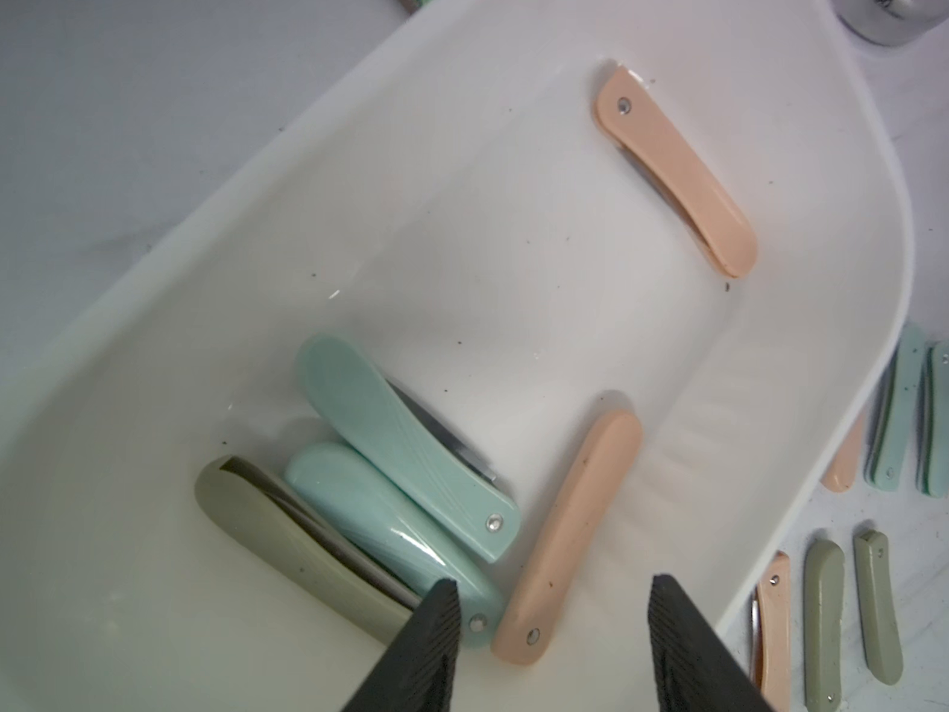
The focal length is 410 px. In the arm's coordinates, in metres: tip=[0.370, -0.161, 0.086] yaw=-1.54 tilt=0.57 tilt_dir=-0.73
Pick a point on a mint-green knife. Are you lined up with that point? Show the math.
Mint-green knife: pixel (351, 396)
Going straight down, the gripper lands at: (473, 500)
Offset right in the image ~ -0.039 m
Offset up in the image ~ 0.038 m
Image right, in the arm's axes = (cos(yaw), sin(yaw)) = (cos(-1.54), sin(-1.54)) = (0.031, -1.000)
Image up, in the arm's axes = (-sin(yaw), cos(yaw)) = (1.000, 0.031)
Move = offset right * image right + offset up * image up = -0.039 * (0.031, -1.000) + 0.038 * (1.000, 0.031) = (0.037, 0.040) m
Goal = tip + move = (0.370, -0.161) + (0.037, 0.040) = (0.407, -0.121) m
Distance to move = sqrt(0.037**2 + 0.040**2) = 0.054 m
Lined up (within 0.02 m)? 0.054 >= 0.02, so no
